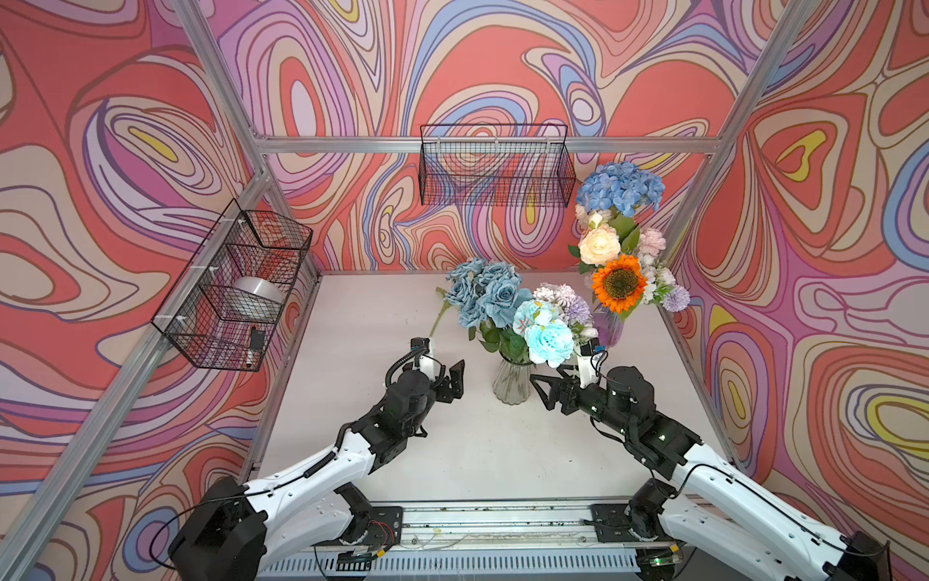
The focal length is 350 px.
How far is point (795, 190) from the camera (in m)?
0.74
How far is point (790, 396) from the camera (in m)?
0.74
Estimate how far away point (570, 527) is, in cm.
75.8
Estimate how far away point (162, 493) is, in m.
0.63
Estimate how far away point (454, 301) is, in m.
0.70
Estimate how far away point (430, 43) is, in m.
0.79
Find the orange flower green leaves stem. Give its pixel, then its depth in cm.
(620, 285), 68.0 cm
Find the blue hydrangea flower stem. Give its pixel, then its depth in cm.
(624, 187), 75.2 cm
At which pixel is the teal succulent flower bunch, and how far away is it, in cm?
(485, 294), 66.9 cm
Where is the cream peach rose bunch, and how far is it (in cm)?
(605, 237), 72.6 cm
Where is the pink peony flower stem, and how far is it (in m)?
(651, 242), 0.858 m
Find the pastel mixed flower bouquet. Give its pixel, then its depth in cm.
(661, 287), 79.2 cm
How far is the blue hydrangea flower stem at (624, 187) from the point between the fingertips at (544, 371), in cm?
42.7
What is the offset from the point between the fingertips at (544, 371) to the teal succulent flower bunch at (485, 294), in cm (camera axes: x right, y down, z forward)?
-13.3, -16.3, -9.5
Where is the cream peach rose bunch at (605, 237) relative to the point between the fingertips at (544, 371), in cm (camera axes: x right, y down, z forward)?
11.7, -28.2, -3.8
